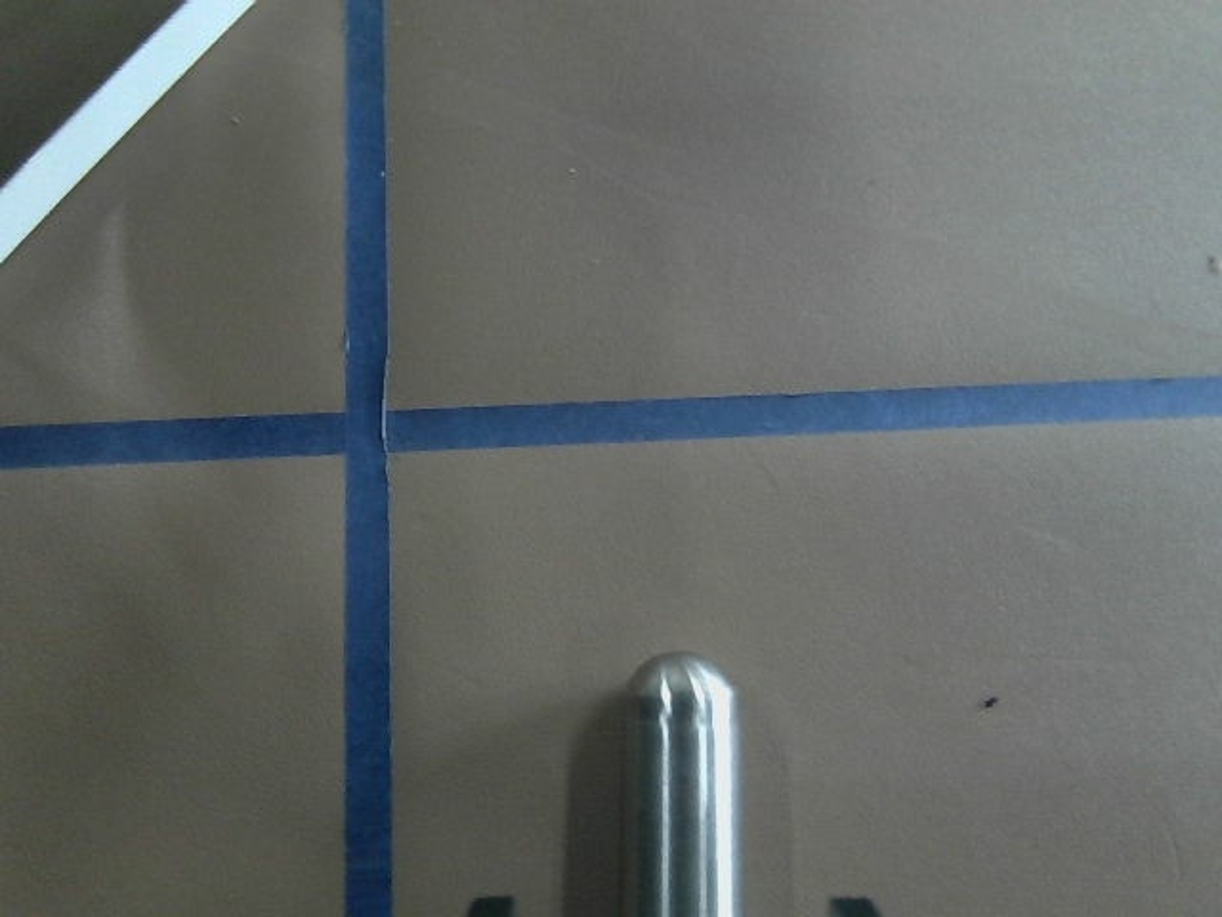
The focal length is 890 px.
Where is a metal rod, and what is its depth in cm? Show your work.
Location: (680, 774)
Edge pixels: (625, 785), (736, 785)
Apparent size = 736 - 625 = 111 px
True size ≈ 2.4 cm
Distance from the camera = focal length * true size / apparent size = 890 * 2.4 / 111 = 19.2 cm
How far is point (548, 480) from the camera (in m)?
0.202
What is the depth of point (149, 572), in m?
0.196
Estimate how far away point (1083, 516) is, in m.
0.205
